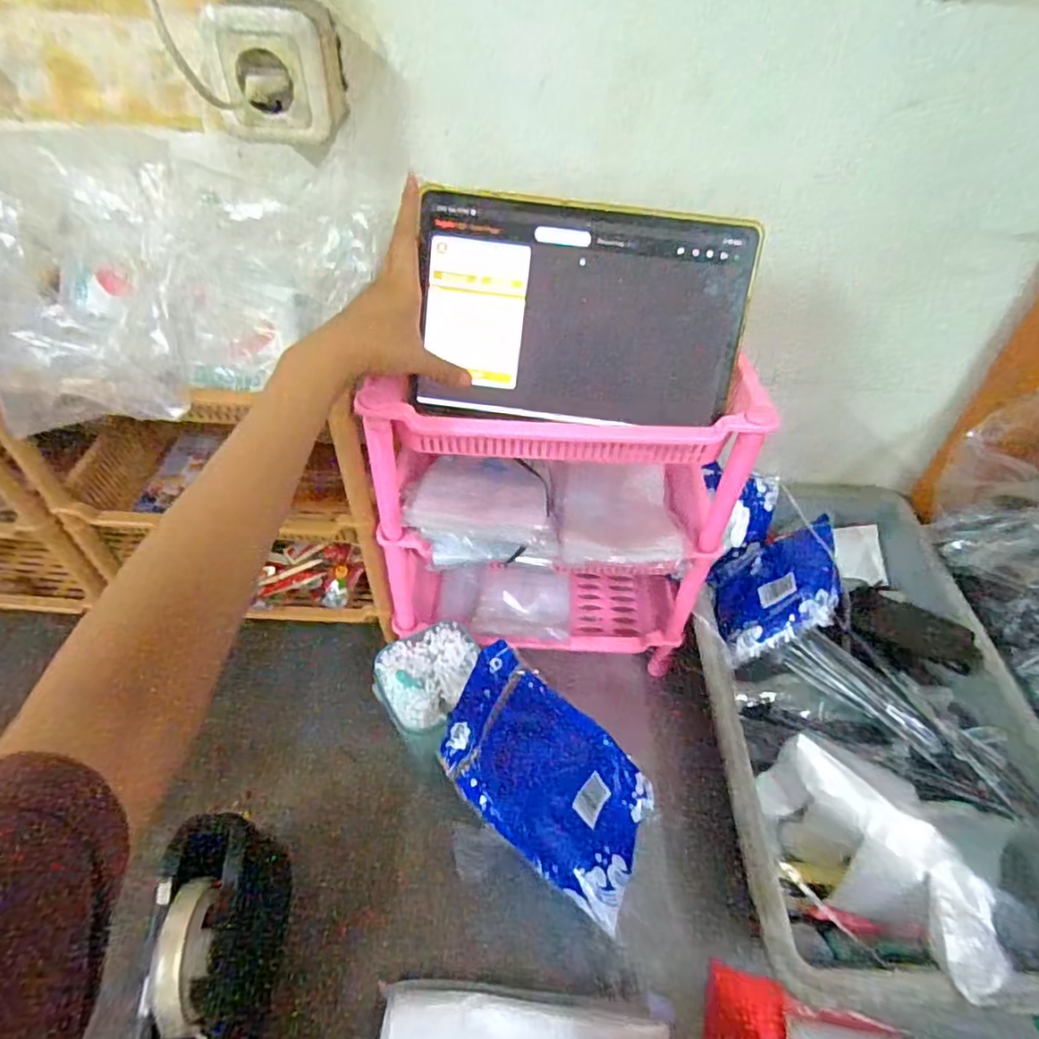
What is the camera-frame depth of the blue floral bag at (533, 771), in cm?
52.3
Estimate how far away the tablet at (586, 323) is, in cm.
47.0
